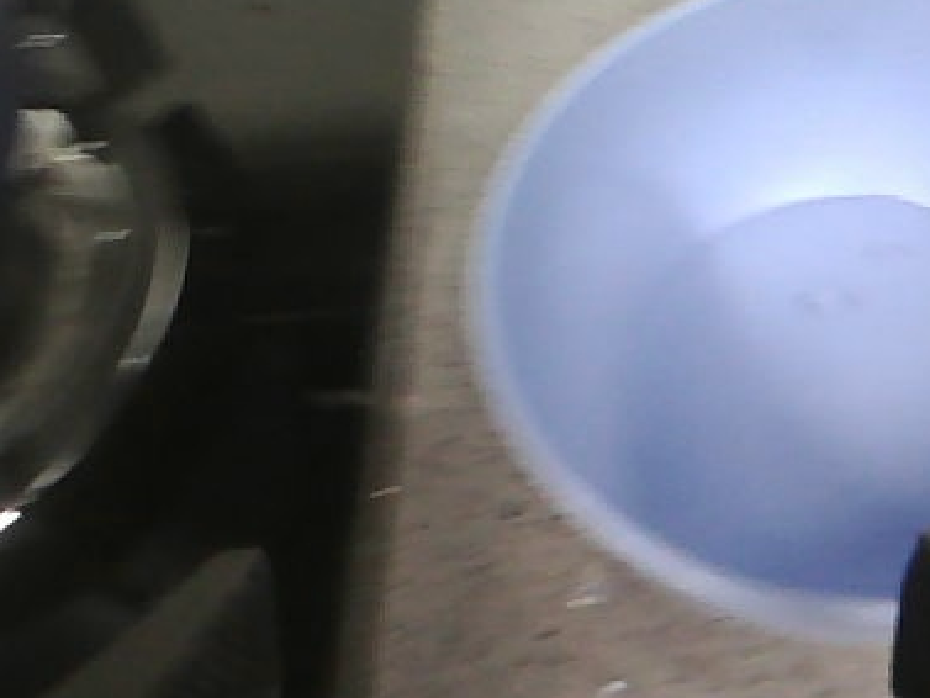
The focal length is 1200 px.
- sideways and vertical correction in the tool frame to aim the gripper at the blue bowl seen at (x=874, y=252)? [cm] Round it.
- Right 7 centimeters and down 3 centimeters.
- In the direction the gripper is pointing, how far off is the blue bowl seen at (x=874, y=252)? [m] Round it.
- Around 0.19 meters.
